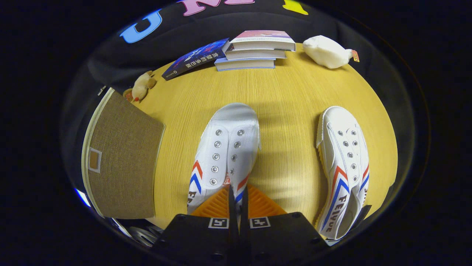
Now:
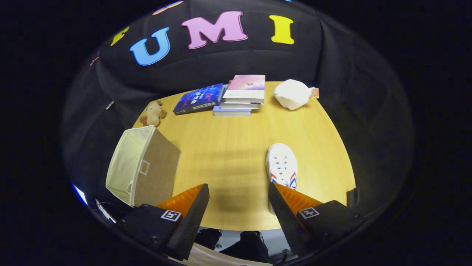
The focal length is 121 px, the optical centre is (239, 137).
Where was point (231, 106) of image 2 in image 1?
[244, 55]
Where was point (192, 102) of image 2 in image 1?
[186, 59]
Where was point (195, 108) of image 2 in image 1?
[189, 66]
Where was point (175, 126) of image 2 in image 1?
[162, 93]
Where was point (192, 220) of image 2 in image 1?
on the gripper
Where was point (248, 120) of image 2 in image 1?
[272, 74]
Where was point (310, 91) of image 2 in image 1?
[349, 51]
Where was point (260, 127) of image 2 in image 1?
[293, 83]
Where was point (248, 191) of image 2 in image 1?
[285, 200]
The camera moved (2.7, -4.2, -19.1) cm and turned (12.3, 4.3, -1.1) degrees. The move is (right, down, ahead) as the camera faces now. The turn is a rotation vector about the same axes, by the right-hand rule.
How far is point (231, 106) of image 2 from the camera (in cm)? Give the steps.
Match in image 1: (244, 55)
Lens distortion: too large to triangulate
Depth by eye ≈ 48.2 cm
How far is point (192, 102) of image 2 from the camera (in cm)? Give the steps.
Match in image 1: (186, 59)
Lens distortion: too large to triangulate
Depth by eye ≈ 53.9 cm
